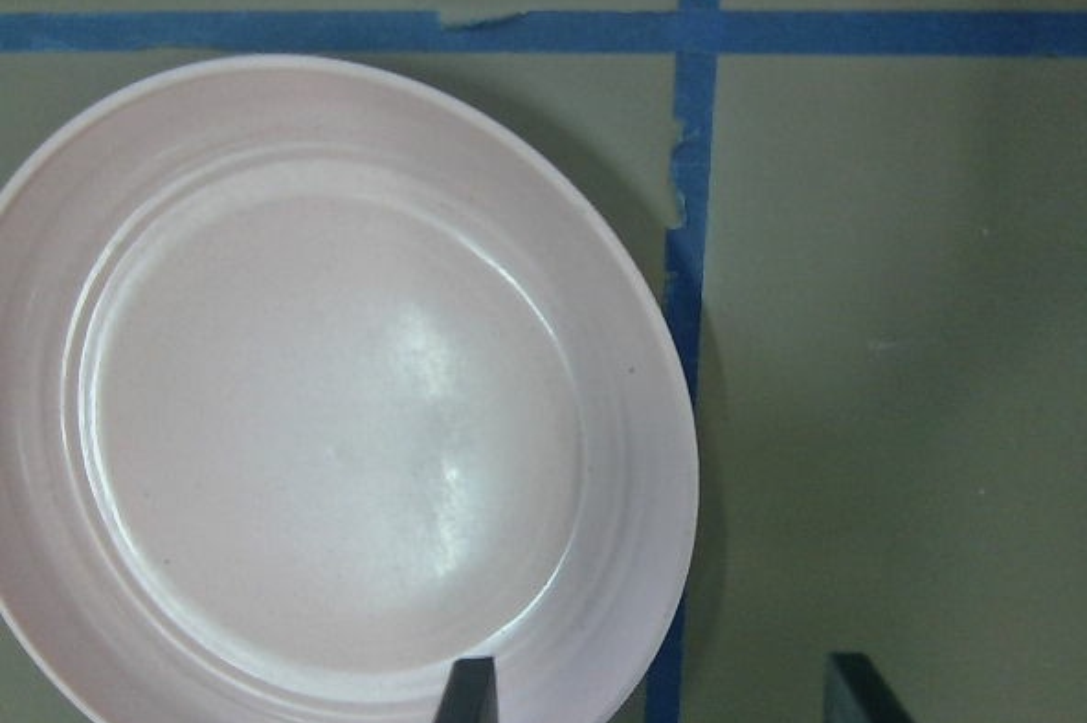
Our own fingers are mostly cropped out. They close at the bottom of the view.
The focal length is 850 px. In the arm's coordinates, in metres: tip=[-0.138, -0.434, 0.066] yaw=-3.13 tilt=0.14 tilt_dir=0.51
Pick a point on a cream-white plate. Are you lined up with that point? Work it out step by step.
Cream-white plate: pixel (349, 422)
Going straight down, the gripper lands at: (669, 585)
Offset right in the picture: about -0.090 m
Offset up in the picture: about 0.037 m
Picture right, in the arm's axes = (cos(yaw), sin(yaw)) = (cos(-3.13), sin(-3.13)) = (-1.000, -0.012)
Picture up, in the arm's axes = (-sin(yaw), cos(yaw)) = (0.012, -1.000)
Move = offset right * picture right + offset up * picture up = -0.090 * (-1.000, -0.012) + 0.037 * (0.012, -1.000) = (0.090, -0.036) m
Target = tip + move = (-0.138, -0.434) + (0.090, -0.036) = (-0.048, -0.470) m
Distance to move = sqrt(0.090^2 + (-0.036)^2) = 0.097 m
Lined up (within 0.02 m)? 0.097 >= 0.02, so no
